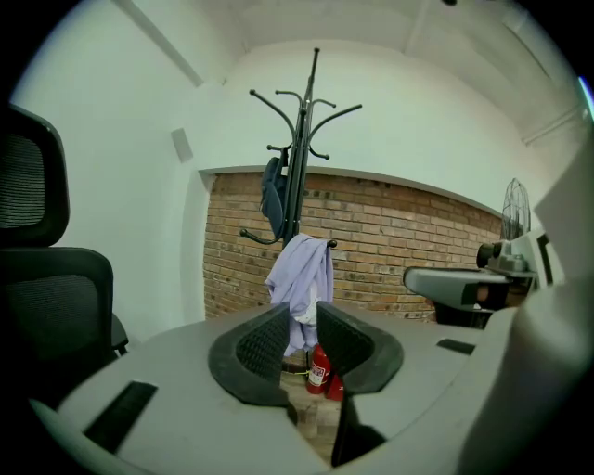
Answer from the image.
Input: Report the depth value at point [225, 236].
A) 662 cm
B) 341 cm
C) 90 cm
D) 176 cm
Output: C) 90 cm
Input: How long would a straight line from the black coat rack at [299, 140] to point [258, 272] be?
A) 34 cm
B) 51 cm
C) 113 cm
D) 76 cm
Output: D) 76 cm
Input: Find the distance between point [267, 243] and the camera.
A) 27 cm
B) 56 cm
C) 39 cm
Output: C) 39 cm
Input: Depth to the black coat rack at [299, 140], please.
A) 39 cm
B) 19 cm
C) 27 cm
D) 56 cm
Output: A) 39 cm
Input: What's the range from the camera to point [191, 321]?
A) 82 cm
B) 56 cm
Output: A) 82 cm
